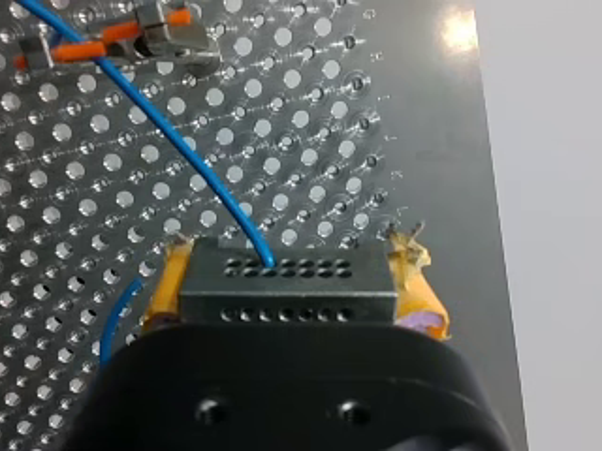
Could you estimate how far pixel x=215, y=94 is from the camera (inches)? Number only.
11.3
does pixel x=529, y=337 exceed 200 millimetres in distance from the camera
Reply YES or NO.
YES
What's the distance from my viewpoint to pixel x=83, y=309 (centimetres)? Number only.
31.5
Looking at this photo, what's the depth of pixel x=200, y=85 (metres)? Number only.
0.285
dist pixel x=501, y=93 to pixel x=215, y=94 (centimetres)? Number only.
15.2
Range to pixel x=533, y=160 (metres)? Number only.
0.316
